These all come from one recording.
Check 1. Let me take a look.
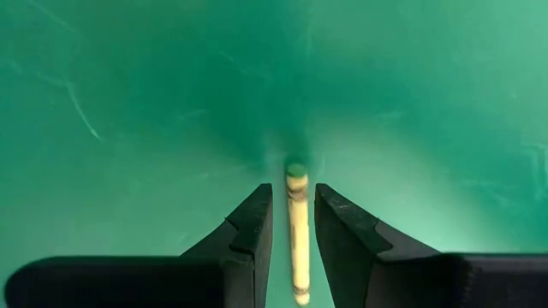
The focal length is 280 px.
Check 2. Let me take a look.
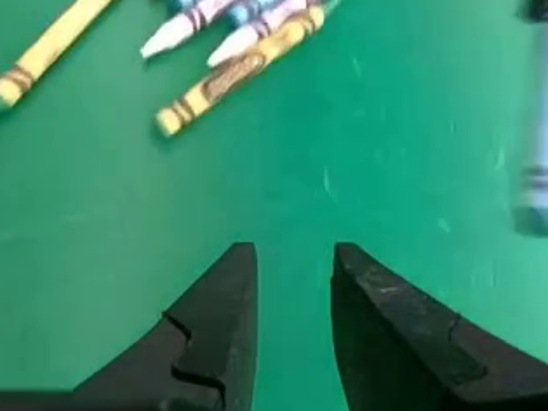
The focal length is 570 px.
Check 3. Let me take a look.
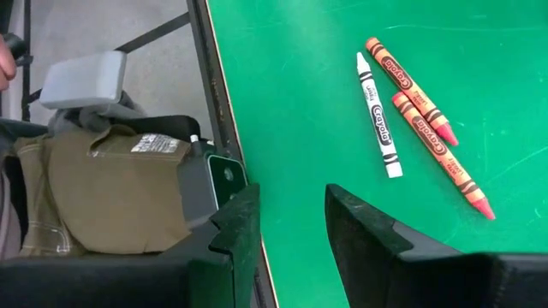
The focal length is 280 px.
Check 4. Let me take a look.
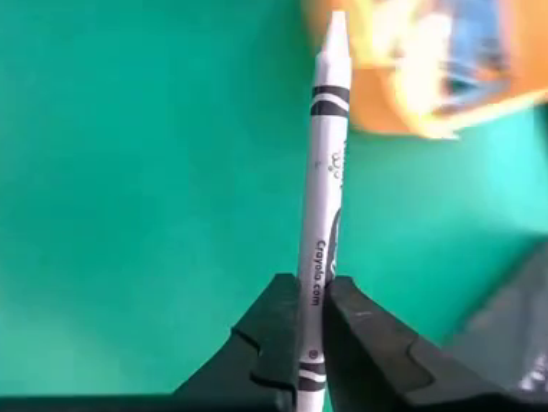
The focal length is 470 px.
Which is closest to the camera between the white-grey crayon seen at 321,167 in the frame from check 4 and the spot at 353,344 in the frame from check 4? the spot at 353,344 in the frame from check 4
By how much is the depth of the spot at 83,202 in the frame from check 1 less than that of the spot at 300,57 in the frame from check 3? 101 millimetres
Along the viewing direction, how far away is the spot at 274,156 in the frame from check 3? 209 millimetres
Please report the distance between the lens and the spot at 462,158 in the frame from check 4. 357 millimetres
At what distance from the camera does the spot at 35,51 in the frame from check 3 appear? 1556 millimetres
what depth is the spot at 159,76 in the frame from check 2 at 195 millimetres
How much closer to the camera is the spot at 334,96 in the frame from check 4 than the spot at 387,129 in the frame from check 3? 82 millimetres
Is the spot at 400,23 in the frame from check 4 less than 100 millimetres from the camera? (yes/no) no
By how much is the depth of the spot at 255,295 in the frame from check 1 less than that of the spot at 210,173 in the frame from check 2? 121 millimetres
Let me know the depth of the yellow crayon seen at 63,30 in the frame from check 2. 186 millimetres
